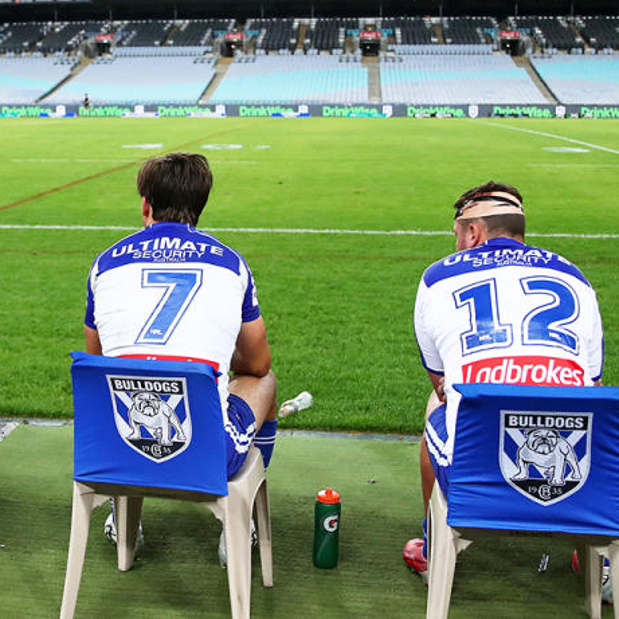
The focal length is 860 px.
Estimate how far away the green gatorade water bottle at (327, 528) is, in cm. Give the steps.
Edge pixels: (328, 488), (325, 569)
Actual size: about 32.8 cm
Apparent size = sqrt((328 - 325)^2 + (569 - 488)^2) = 81 px
Distance = focal length * actual size / apparent size = 860 * 32.8 / 81 = 348.2 cm
